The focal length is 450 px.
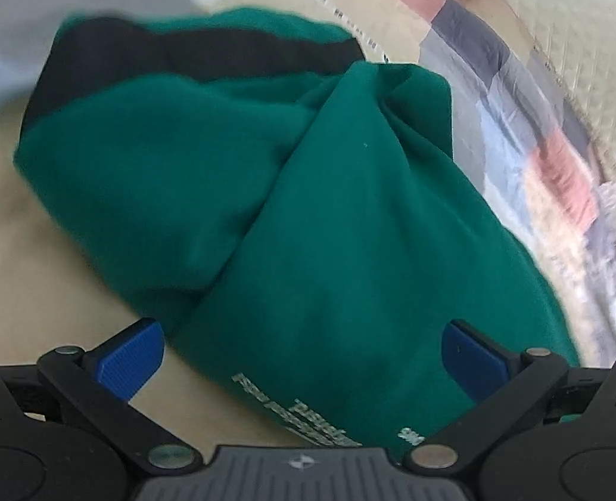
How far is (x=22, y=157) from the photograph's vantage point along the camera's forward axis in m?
0.128

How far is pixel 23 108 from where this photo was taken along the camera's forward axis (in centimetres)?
19.3

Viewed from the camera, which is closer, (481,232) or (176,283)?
(176,283)

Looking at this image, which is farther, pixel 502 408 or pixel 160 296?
pixel 160 296

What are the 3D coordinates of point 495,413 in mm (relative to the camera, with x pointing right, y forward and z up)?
(35, 74, -31)

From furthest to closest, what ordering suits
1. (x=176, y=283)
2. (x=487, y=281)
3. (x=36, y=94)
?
(x=487, y=281), (x=176, y=283), (x=36, y=94)

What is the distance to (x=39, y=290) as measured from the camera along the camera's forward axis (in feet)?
0.564

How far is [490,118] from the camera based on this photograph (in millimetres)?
751

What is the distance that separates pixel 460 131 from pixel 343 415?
1.740ft

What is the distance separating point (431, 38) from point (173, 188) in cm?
69.4

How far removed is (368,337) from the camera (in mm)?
177

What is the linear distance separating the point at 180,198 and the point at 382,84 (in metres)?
0.219

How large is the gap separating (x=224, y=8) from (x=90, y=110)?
280 mm

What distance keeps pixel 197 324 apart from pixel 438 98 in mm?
242

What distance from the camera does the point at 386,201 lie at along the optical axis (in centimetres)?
22.2

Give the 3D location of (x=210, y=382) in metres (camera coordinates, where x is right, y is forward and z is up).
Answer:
(-0.047, 0.207, -0.064)

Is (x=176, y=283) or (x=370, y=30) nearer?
(x=176, y=283)

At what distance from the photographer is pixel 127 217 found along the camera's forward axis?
0.476 feet

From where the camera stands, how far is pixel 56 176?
0.133 metres

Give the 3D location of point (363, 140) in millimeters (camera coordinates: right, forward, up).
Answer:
(31, 240, 60)

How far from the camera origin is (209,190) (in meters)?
0.159

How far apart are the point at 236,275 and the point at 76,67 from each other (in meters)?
0.095

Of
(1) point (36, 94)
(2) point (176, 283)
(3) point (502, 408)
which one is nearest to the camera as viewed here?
(3) point (502, 408)
